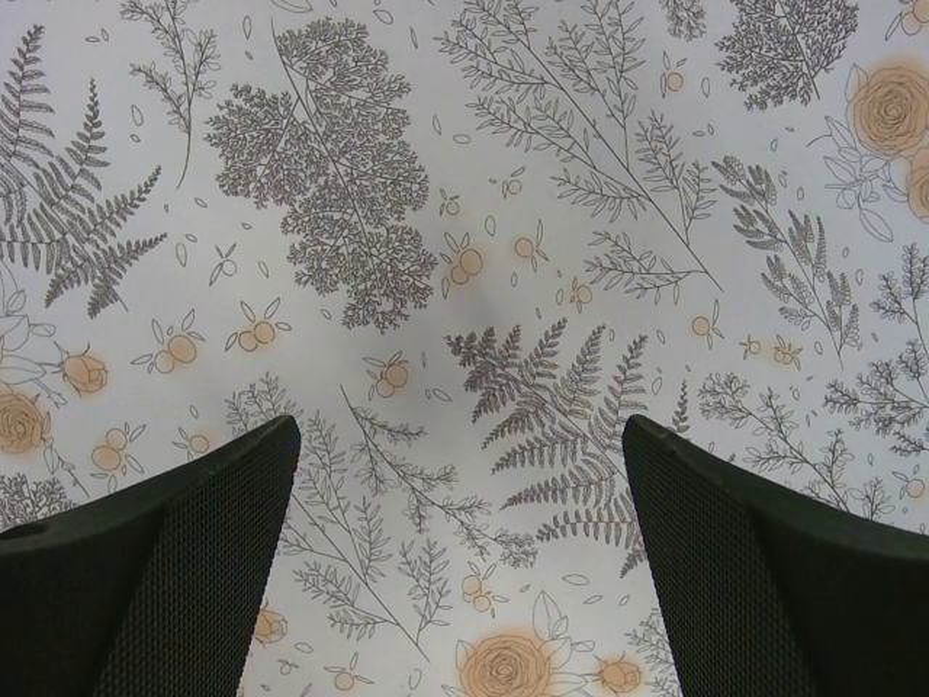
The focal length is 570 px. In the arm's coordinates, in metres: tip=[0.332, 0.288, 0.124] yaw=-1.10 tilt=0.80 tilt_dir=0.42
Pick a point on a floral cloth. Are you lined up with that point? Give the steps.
Floral cloth: pixel (465, 291)
Going straight down, the gripper lands at: (451, 380)
Offset right in the image ≈ 0.006 m
Offset up in the image ≈ 0.040 m
Image right, in the arm's axes = (cos(yaw), sin(yaw)) = (cos(-1.10), sin(-1.10)) = (0.454, -0.891)
Image up, in the arm's axes = (-sin(yaw), cos(yaw)) = (0.891, 0.454)
Move = offset right × image right + offset up × image up = 0.006 × (0.454, -0.891) + 0.040 × (0.891, 0.454) = (0.038, 0.013) m
New position = tip + move = (0.332, 0.288) + (0.038, 0.013) = (0.370, 0.301) m
Distance to move = √(0.038² + 0.013²) = 0.040 m
Lined up (within 0.02 m)? 0.040 ≥ 0.02, so no
